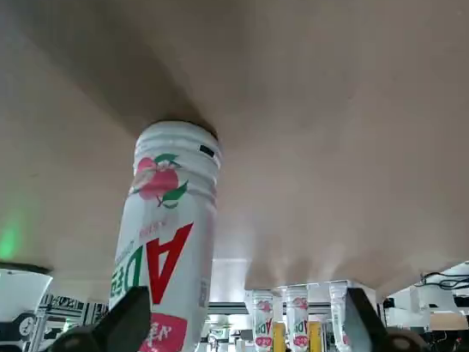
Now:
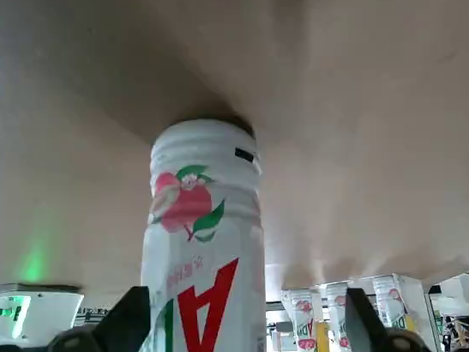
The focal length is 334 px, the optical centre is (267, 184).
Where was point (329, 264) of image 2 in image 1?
[288, 263]
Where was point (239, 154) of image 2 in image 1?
[203, 150]
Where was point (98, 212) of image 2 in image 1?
[83, 191]
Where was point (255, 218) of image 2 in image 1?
[211, 198]
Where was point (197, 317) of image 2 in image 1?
[159, 259]
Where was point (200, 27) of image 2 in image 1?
[180, 59]
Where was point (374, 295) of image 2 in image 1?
[329, 300]
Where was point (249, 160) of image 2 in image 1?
[211, 155]
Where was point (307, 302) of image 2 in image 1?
[267, 302]
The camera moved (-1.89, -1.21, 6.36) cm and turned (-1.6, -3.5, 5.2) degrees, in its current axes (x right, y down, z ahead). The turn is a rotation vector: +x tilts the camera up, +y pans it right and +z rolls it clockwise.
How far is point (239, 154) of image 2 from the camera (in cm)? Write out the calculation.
Same point in image 1: (203, 150)
Lens distortion: small
With the camera's turn undone = (203, 150) rotated by (1.6, 3.5, -5.2) degrees = (221, 146)
Shift in x = 221 - 239 = -18 px
Pixels from centre = 221 - 267 = -46 px
Depth = (focal length × move right - pixels from centre × move ahead) / shift = (334 × (-1.89) - (-46) × 6.36) / (-18) = (-631.26 - (-292.56)) / (-18) = -338.7 / (-18) = 18.8 cm
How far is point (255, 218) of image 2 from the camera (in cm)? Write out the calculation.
Same point in image 1: (211, 198)
Lens distortion: small
With the camera's turn undone = (211, 198) rotated by (1.6, 3.5, -5.2) degrees = (233, 193)
Shift in y = 193 - 218 = -25 px
Pixels from centre = 193 - 184 = 9 px
Depth = (focal length × move down - pixels from centre × move ahead) / shift = (334 × (-1.21) - 9 × 6.36) / (-25) = (-404.14 - 57.24) / (-25) = -461.38 / (-25) = 18.5 cm
